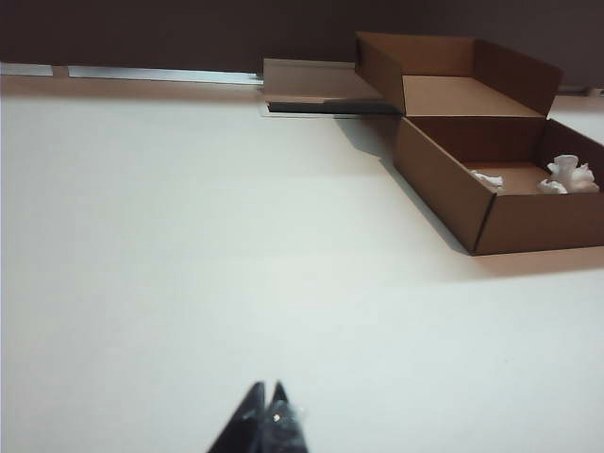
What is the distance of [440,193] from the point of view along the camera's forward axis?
1.387 feet

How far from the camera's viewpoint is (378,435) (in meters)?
0.234

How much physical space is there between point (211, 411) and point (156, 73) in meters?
0.618

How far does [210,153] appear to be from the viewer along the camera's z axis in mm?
506

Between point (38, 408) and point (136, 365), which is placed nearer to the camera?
point (38, 408)

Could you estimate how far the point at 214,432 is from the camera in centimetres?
22.7

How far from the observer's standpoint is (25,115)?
54.4cm

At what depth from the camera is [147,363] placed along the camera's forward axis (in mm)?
258

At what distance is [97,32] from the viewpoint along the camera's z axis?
2.137 ft

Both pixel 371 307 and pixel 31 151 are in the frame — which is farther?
pixel 31 151

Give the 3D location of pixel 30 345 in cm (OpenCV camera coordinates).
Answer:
(-17.0, 7.2, 26.1)

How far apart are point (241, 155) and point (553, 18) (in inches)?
24.95

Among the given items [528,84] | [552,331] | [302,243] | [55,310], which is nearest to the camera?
[55,310]

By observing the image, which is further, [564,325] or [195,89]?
[195,89]

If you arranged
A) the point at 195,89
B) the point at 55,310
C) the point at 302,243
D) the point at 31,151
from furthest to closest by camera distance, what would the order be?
1. the point at 195,89
2. the point at 31,151
3. the point at 302,243
4. the point at 55,310

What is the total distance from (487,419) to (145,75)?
0.688 m

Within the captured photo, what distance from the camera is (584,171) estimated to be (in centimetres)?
46.8

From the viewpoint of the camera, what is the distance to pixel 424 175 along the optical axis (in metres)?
0.453

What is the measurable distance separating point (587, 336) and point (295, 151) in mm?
357

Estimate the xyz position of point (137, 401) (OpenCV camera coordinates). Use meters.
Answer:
(-0.095, 0.096, 0.238)

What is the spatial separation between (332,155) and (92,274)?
312 mm

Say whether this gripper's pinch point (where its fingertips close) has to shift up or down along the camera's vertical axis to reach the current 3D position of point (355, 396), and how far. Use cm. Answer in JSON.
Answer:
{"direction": "down", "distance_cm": 6.1}

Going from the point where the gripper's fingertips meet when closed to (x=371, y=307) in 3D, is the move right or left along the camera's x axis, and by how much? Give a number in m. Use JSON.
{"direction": "right", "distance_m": 0.054}

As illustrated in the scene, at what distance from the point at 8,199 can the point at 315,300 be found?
0.297 m

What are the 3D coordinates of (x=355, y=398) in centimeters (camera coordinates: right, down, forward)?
(2.7, 10.0, 25.2)

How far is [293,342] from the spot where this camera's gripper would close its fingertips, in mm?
191

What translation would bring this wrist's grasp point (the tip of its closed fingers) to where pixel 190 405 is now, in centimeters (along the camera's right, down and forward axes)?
(-5.7, 6.1, 14.4)
